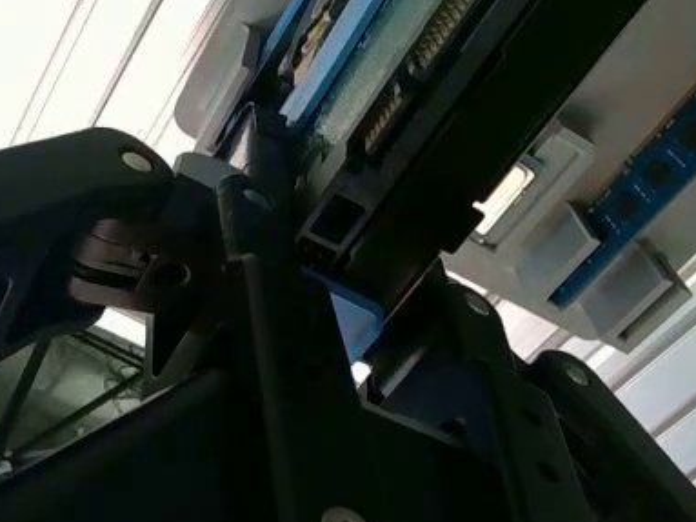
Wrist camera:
Is the camera closer to the spot at pixel (417,448) than to the spot at pixel (682,322)?
Yes
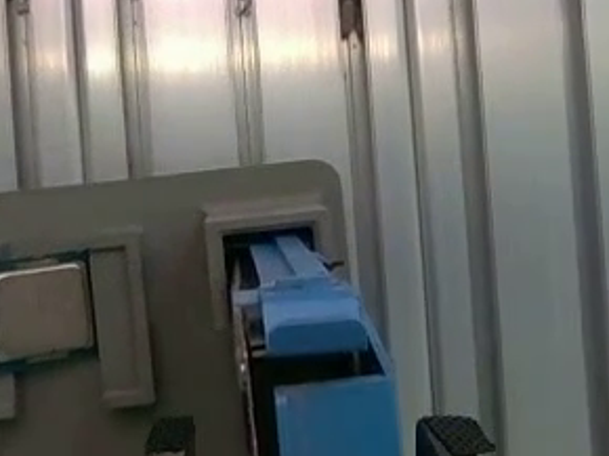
Is the camera closer to the spot at pixel (400,356) than to the spot at pixel (206,234)?
No
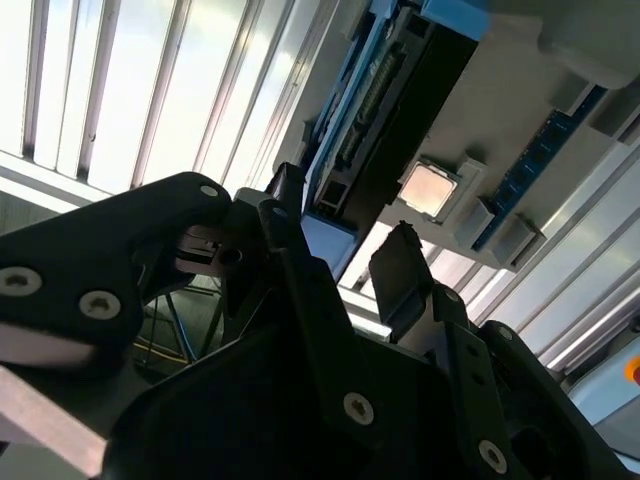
Is the camera closer to the spot at pixel (514,18) than to the spot at pixel (523,393)?
No
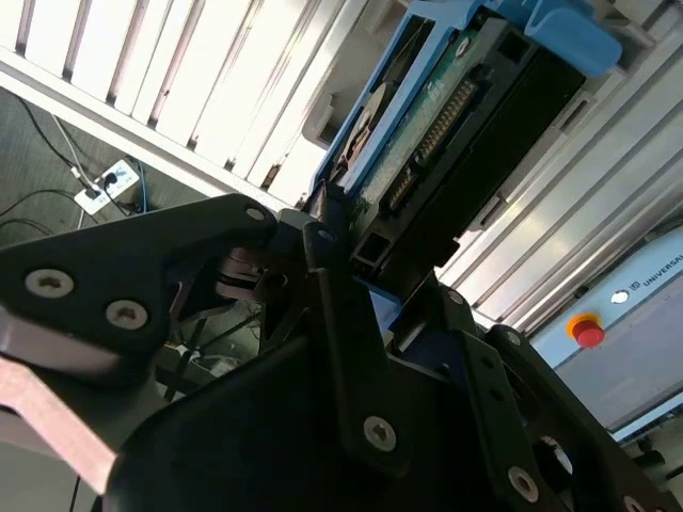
Is the camera closer to the spot at pixel (569,189) than to the spot at pixel (448,332)?
No
